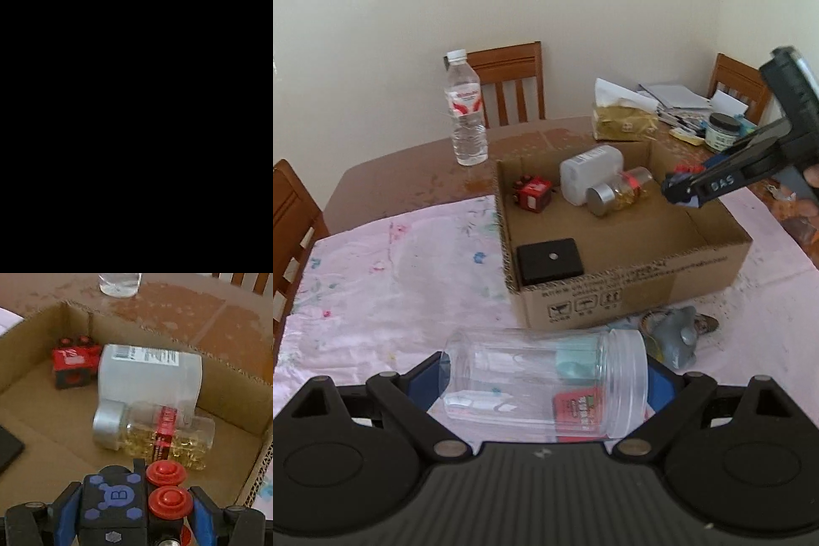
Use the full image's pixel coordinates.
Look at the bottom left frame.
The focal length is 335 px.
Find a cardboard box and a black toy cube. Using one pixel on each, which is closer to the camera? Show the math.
Cardboard box: pixel (269, 448), depth ≈ 22.3 cm
Black toy cube: pixel (114, 511), depth ≈ 11.7 cm
Compare the depths: 11.7 < 22.3
Answer: black toy cube
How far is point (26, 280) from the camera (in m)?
0.504
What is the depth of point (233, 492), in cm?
26.2
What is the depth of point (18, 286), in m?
0.491
